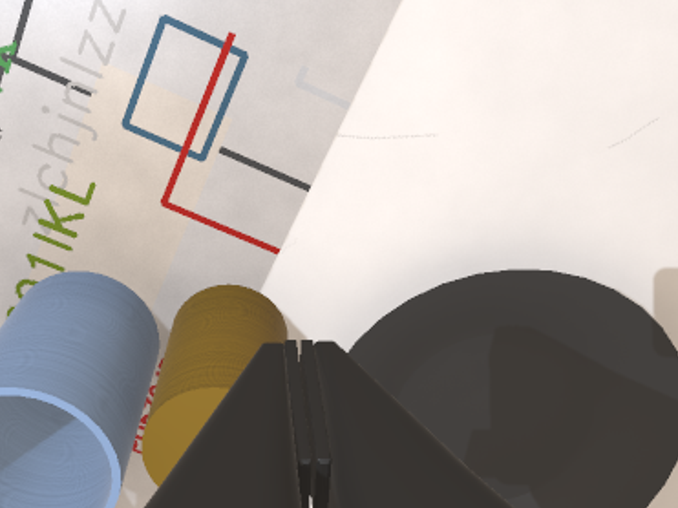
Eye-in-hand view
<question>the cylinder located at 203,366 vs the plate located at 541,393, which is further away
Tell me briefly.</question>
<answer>The farther one is the plate.</answer>
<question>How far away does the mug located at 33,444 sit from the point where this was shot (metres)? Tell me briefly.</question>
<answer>The camera is 0.300 metres from the mug located at 33,444.</answer>
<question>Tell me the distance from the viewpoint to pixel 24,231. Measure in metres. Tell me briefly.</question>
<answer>Roughly 0.312 metres from the viewpoint.</answer>
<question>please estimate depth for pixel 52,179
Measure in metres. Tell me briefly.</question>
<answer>0.305 metres.</answer>
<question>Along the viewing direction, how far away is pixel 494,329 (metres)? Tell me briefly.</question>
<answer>Maybe 0.340 metres.</answer>
